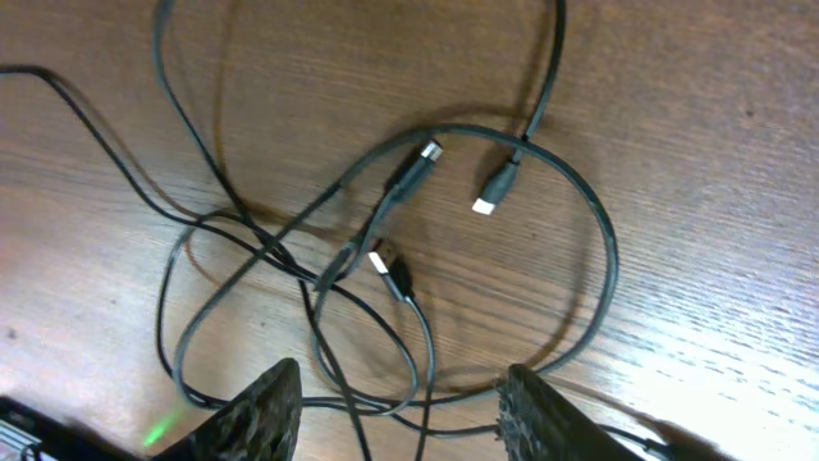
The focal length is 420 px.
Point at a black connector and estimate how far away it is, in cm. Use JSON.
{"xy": [390, 266], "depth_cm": 20.3}
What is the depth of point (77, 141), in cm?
25.7
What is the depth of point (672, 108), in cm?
14.3
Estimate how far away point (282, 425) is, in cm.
8.1
